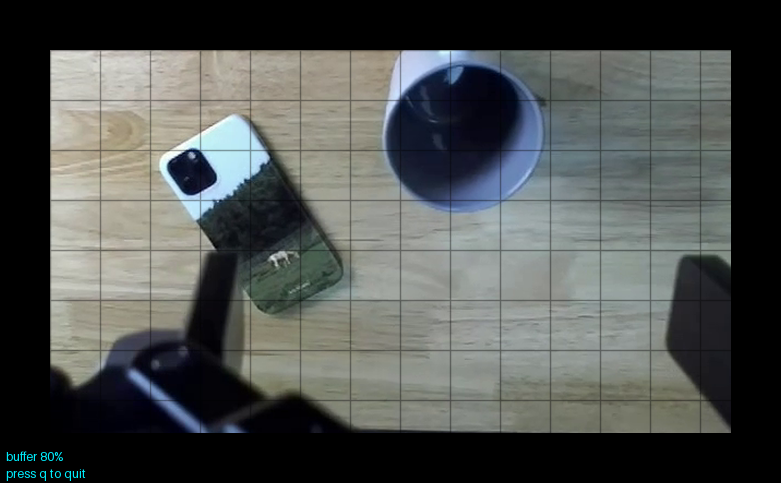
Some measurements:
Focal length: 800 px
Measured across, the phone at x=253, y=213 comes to 3.0 in.
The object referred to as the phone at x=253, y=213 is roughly 5.8 in long.
